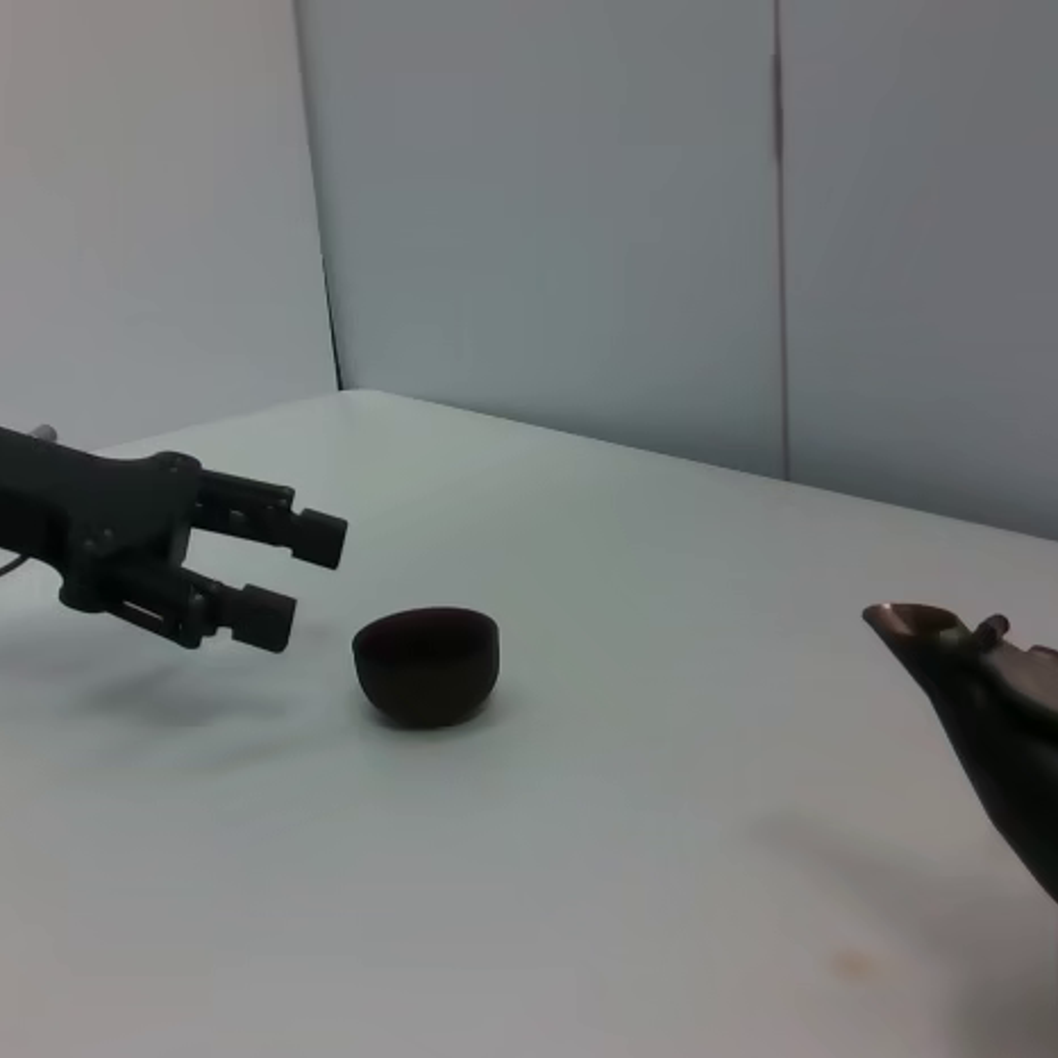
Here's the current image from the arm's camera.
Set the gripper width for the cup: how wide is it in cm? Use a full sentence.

From the image, the width of the cup is estimated at 4.8 centimeters.

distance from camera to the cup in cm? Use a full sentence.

The picture puts the cup at a depth of 46.0 centimeters.

